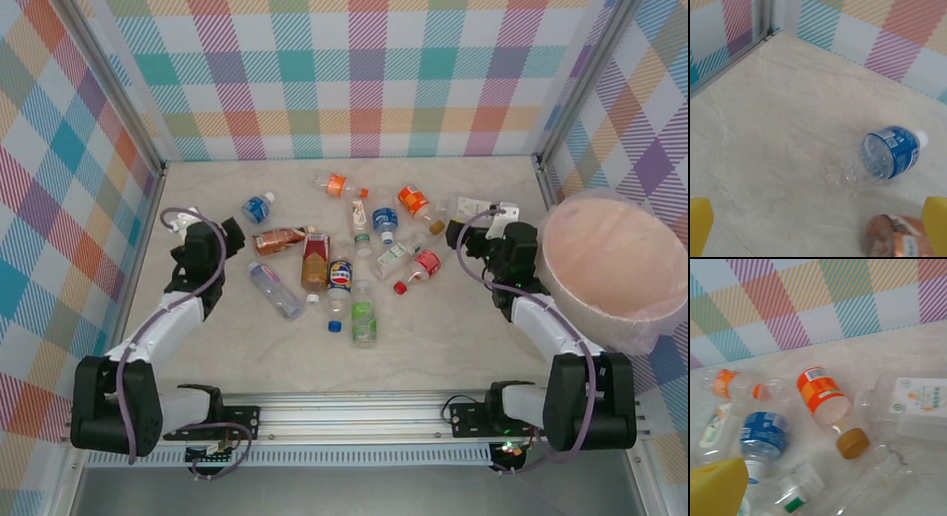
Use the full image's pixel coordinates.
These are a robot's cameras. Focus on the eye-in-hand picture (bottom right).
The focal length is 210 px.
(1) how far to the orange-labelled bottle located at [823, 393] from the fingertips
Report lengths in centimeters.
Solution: My estimate: 21.0 cm.
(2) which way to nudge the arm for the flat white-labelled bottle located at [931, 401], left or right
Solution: Right for the flat white-labelled bottle located at [931, 401].
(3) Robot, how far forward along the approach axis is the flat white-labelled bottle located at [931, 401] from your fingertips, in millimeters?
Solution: About 148 mm.
